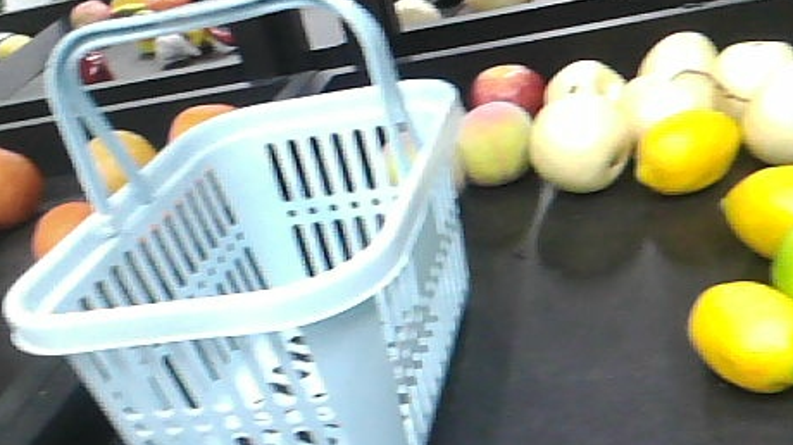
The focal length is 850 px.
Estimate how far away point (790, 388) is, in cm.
48.0
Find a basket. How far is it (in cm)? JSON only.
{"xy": [254, 306], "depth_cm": 36.4}
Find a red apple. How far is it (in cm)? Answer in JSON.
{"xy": [505, 81], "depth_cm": 82.6}
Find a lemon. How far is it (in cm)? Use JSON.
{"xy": [752, 332], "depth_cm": 45.8}
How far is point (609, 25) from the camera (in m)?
0.895
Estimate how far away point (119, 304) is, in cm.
48.5
